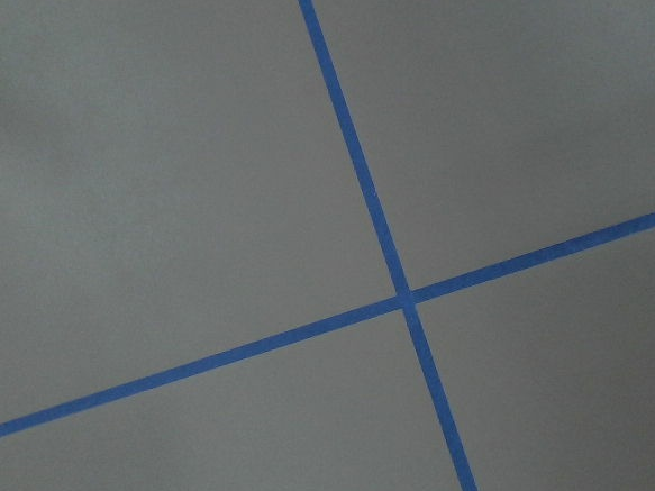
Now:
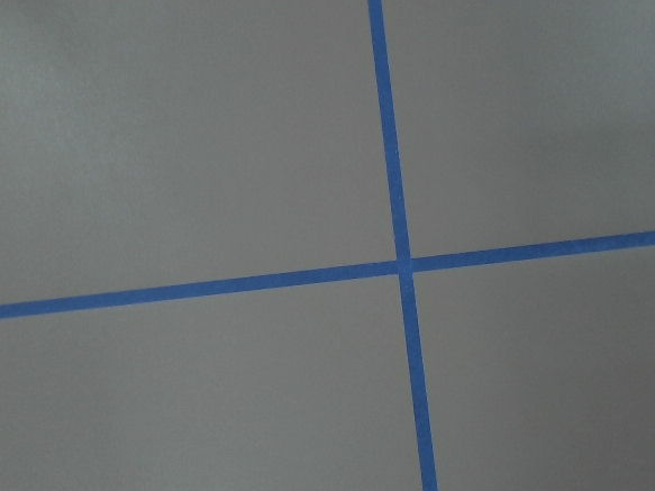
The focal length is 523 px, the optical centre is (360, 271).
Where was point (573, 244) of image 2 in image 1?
[566, 245]
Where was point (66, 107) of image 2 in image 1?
[68, 216]
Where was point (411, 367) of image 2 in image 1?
[433, 396]
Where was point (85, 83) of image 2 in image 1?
[81, 191]
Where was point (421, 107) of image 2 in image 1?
[391, 144]
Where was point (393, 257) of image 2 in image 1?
[393, 294]
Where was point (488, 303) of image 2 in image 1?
[494, 320]
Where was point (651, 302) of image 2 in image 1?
out of view
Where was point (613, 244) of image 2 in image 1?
[607, 236]
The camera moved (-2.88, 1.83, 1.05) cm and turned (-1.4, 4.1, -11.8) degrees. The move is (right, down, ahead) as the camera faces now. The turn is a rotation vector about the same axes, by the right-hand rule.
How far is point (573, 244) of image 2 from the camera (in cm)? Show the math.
Match in image 1: (566, 245)
Lens distortion: small
With the camera's turn undone = (566, 245) rotated by (1.4, -4.1, 11.8) degrees = (526, 271)
Parallax in x = 526 − 573 = -47 px
Pixels from centre = 526 − 360 = 166 px
Depth = (focal length × move right − pixels from centre × move ahead) / parallax = (523 × (-2.88) − 166 × 1.05) / (-47) = (-1506.24 − 174.3) / (-47) = -1680.54 / (-47) = 35.8 cm
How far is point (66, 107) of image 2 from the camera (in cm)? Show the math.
Match in image 1: (68, 216)
Lens distortion: small
With the camera's turn undone = (68, 216) rotated by (1.4, -4.1, 11.8) degrees = (36, 135)
Parallax in x = 36 − 66 = -30 px
Pixels from centre = 36 − 360 = -324 px
Depth = (focal length × move right − pixels from centre × move ahead) / parallax = (523 × (-2.88) − (-324) × 1.05) / (-30) = (-1506.24 − (-340.2)) / (-30) = -1166.04 / (-30) = 38.9 cm
